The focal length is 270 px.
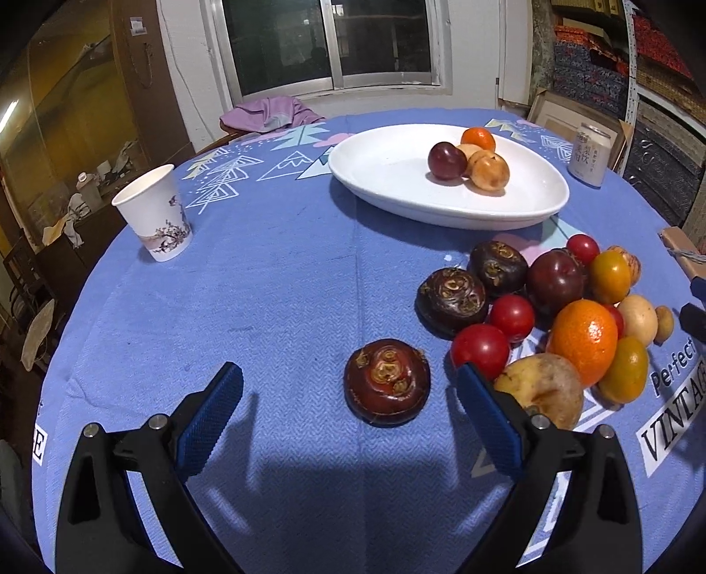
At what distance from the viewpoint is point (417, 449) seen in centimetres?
10.8

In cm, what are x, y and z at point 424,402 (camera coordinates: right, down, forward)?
(3.4, 5.0, 11.2)

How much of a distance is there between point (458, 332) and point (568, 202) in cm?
26.0

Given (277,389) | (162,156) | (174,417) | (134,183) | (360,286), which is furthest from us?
(162,156)

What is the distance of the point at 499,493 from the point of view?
0.08 meters

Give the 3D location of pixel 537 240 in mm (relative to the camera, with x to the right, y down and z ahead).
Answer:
(162, -43, 190)

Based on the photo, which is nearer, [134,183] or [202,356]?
[202,356]

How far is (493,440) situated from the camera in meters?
0.07

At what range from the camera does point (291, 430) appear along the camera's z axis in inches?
4.71

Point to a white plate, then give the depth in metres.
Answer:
[388, 177], 0.269 metres

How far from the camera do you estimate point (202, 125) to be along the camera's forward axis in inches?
40.96

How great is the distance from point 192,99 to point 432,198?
4.565 feet

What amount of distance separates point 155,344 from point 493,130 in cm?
59.3

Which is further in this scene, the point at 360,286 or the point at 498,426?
the point at 360,286

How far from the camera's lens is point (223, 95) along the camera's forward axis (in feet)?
3.22

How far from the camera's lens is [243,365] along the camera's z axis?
0.484 feet

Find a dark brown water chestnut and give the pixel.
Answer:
(387,381)

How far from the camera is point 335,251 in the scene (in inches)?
8.08

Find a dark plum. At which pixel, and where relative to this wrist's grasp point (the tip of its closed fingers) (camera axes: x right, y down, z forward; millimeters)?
(447,160), offset (94, -159, 95)

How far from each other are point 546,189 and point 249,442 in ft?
1.11

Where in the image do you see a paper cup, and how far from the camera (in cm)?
(155, 212), 19.6 cm
